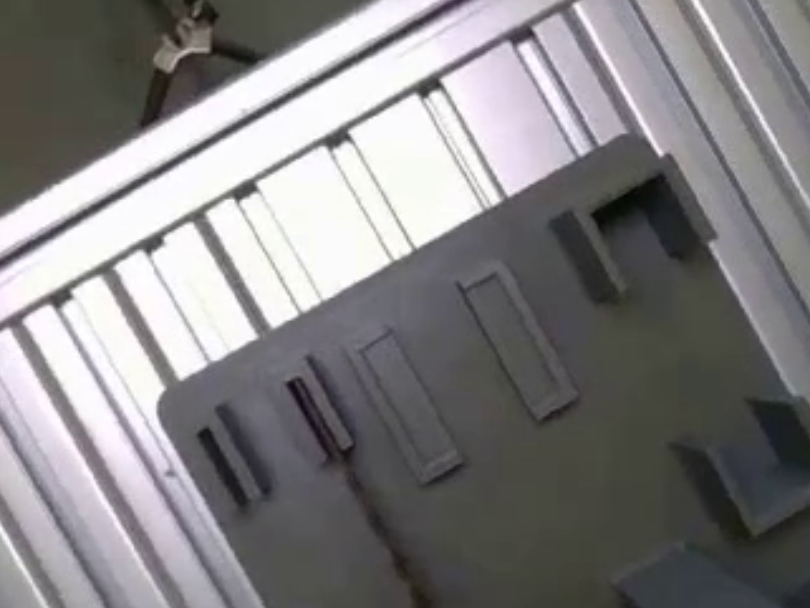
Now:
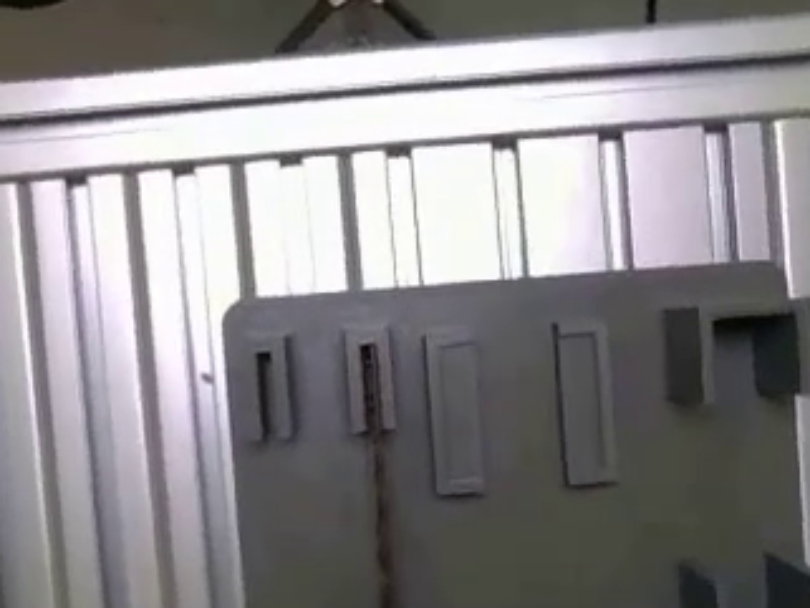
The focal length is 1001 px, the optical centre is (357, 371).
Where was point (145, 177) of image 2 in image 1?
[30, 320]
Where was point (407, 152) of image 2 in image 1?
[254, 188]
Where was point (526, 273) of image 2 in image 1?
[412, 247]
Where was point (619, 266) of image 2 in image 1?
[493, 200]
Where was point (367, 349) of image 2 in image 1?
[293, 384]
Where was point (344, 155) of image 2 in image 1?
[198, 217]
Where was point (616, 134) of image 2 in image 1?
[435, 84]
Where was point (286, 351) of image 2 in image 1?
[223, 419]
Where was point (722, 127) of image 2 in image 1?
[528, 32]
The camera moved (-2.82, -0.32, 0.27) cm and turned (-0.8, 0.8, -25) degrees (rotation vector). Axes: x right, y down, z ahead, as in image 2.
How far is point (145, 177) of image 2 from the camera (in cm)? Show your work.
Same point in image 1: (30, 320)
Lens distortion: small
Corrected for the turn = (30, 320) rotated by (0.8, -0.8, 25) degrees = (70, 169)
Shift in x = 70 − 145 = -75 px
Pixels from centre = 70 − 357 = -287 px
Depth = (focal length × move right − pixels from centre × move ahead) / shift = (1001 × (-2.82) − (-287) × 0.27) / (-75) = (-2822.82 − (-77.49)) / (-75) = -2745.33 / (-75) = 36.6 cm
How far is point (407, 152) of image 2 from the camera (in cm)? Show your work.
Same point in image 1: (254, 188)
Lens distortion: small
Corrected for the turn = (254, 188) rotated by (0.8, -0.8, 25) degrees = (330, 144)
Shift in x = 330 − 407 = -77 px
Pixels from centre = 330 − 357 = -27 px
Depth = (focal length × move right − pixels from centre × move ahead) / shift = (1001 × (-2.82) − (-27) × 0.27) / (-77) = (-2822.82 − (-7.29)) / (-77) = -2815.53 / (-77) = 36.6 cm
